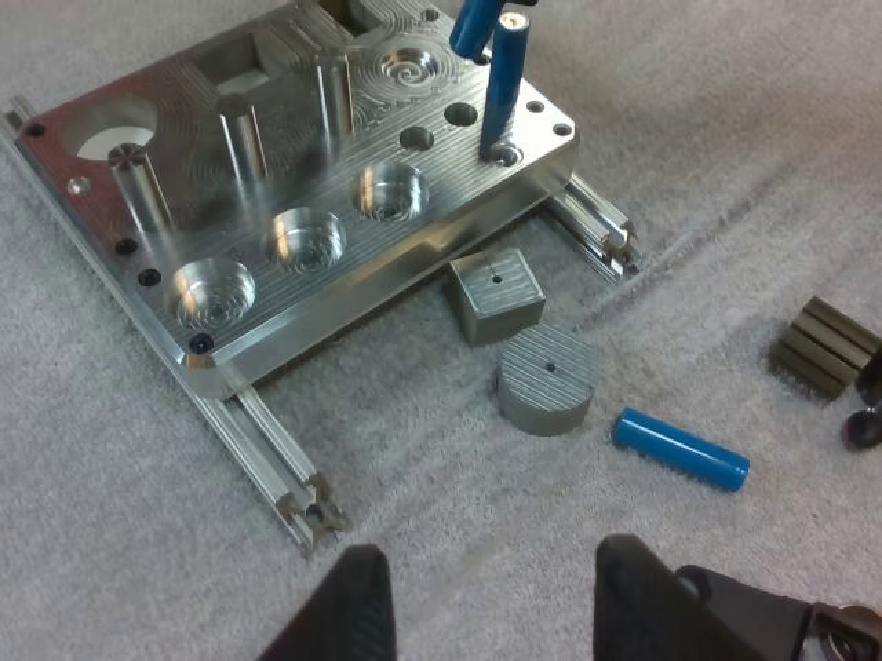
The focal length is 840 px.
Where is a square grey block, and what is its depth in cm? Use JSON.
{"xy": [495, 292], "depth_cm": 41.8}
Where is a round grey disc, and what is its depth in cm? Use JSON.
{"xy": [547, 379], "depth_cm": 39.5}
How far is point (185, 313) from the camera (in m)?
0.37
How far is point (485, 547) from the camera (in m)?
0.38
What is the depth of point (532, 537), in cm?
38.3
